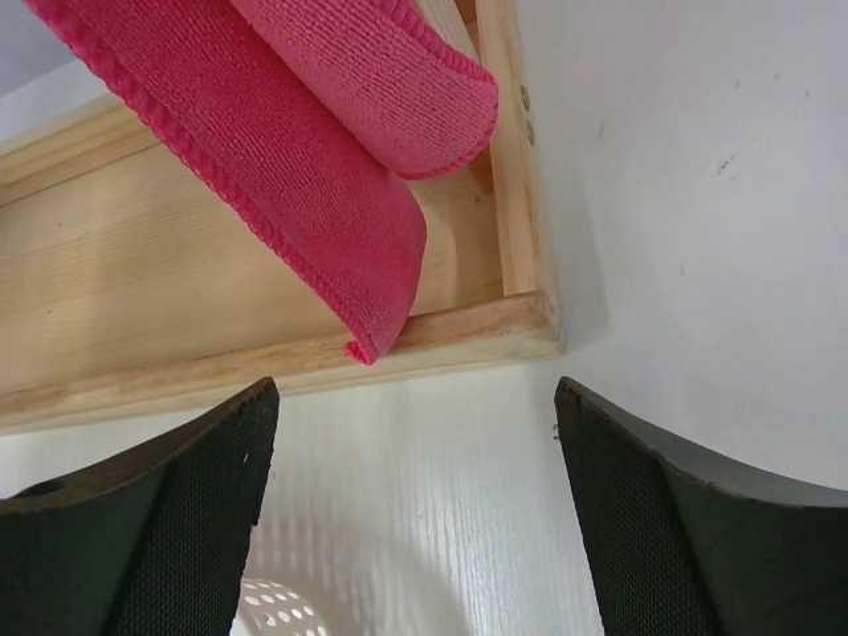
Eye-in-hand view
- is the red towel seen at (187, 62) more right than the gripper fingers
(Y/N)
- N
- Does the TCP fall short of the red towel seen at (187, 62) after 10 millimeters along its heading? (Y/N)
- Y
